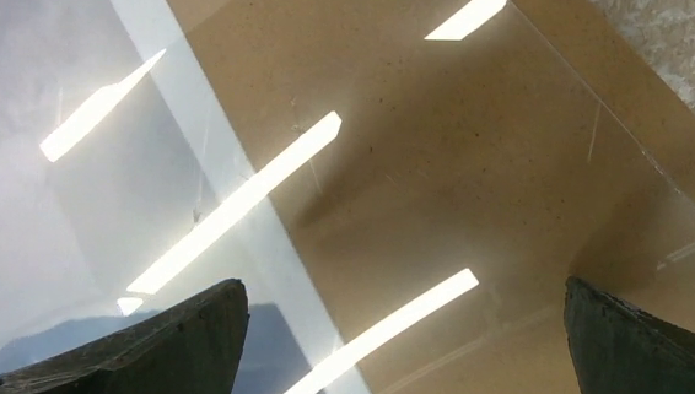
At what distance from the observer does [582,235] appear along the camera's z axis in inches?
5.54

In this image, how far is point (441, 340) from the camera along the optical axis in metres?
0.167

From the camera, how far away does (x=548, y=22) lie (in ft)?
0.413

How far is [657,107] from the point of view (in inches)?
4.89

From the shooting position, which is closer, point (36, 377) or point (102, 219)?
point (36, 377)

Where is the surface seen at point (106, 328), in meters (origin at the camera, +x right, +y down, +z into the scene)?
(-0.089, 0.049, 0.210)

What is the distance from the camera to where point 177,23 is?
0.156 metres

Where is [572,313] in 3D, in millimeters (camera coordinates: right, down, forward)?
(59, 31, 133)

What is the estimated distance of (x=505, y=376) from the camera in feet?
0.539

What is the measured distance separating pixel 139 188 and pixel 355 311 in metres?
0.080

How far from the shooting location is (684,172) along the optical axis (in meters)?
0.127

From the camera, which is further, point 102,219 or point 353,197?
point 102,219

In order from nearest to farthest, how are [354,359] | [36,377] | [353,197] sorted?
[36,377], [353,197], [354,359]

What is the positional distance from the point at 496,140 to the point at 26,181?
0.521 feet

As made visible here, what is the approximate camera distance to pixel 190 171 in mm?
172

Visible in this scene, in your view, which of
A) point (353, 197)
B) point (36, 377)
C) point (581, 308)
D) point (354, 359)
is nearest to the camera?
point (36, 377)

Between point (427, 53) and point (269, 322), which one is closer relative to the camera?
point (427, 53)

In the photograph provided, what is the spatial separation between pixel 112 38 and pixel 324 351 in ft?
0.384

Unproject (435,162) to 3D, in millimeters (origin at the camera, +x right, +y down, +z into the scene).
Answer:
(25, -10, 146)

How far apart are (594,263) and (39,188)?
0.182 meters

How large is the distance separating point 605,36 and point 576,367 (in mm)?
83

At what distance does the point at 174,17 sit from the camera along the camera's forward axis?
0.155 metres

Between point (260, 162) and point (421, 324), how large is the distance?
0.231 feet
